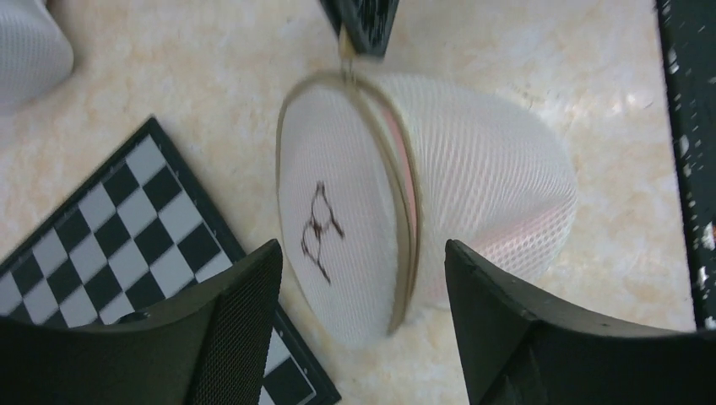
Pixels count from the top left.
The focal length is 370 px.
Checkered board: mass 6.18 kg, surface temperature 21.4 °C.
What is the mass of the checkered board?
The checkered board has a mass of 6.18 kg.
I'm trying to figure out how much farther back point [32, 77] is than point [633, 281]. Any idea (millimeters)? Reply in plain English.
The depth of point [32, 77] minus the depth of point [633, 281] comes out to 121 millimetres.
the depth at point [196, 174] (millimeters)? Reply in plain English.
The camera is separated from point [196, 174] by 362 millimetres.
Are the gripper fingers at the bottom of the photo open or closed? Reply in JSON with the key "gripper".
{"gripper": "open"}
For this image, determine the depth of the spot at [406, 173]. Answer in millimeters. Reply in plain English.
The spot at [406, 173] sits 157 millimetres from the camera.
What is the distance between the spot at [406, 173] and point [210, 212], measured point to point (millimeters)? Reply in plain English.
distance from the spot at [406, 173] to point [210, 212] is roughly 234 millimetres
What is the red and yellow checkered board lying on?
A beige speckled surface; the board's black and white.
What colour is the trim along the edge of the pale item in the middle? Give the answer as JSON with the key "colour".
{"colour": "beige"}
